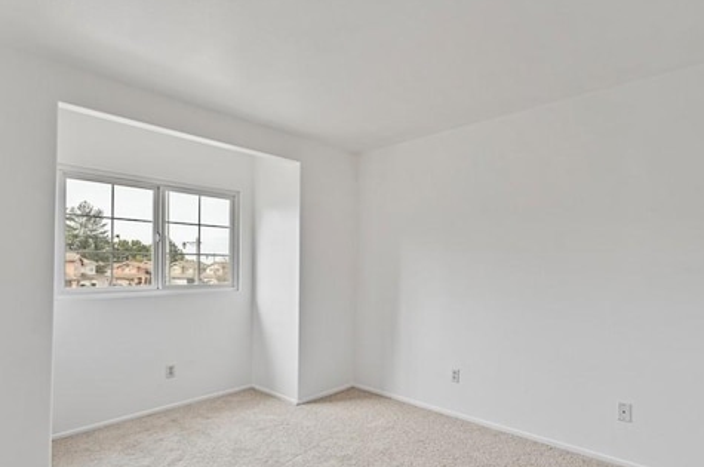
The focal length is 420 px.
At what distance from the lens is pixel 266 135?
11.7 ft

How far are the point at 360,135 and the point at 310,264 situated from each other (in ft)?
4.04

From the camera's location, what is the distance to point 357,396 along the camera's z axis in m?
3.80

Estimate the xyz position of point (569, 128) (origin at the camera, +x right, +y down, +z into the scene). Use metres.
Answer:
(1.47, -0.70, 2.71)

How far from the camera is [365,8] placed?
1.89 metres

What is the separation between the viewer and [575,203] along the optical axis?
2663 mm

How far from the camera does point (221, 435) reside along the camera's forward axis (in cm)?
301

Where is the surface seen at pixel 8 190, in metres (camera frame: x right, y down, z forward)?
(-1.79, -0.21, 2.39)

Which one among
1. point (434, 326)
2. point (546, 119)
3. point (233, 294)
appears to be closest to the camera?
point (546, 119)

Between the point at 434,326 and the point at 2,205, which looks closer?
the point at 2,205

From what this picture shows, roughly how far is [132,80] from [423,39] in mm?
1811

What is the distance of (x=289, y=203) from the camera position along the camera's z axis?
3.91 metres

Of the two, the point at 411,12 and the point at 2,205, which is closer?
the point at 411,12

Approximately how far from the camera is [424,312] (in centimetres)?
355

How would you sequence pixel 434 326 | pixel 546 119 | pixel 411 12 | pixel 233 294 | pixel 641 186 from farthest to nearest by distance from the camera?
pixel 233 294
pixel 434 326
pixel 546 119
pixel 641 186
pixel 411 12

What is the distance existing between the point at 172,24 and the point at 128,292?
2236 millimetres

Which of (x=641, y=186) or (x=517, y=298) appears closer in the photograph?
(x=641, y=186)

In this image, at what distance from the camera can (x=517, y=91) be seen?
265cm

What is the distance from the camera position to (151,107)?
2924 millimetres

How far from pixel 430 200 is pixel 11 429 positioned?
10.1 ft

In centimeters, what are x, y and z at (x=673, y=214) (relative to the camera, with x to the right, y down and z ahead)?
(185, -11, 223)

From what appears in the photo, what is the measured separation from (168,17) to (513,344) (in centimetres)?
284

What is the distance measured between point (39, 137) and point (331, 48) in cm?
168
